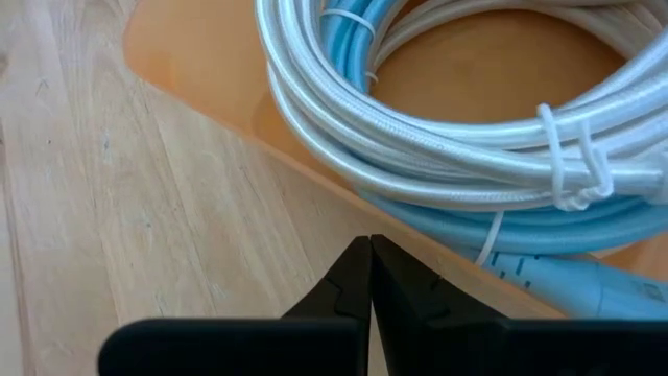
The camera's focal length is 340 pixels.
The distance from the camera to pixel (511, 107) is 13.2 centimeters.
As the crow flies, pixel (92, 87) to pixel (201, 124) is 7.5 centimeters.
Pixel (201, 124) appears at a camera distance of 16.3 centimeters.
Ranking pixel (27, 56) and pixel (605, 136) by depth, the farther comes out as pixel (27, 56).
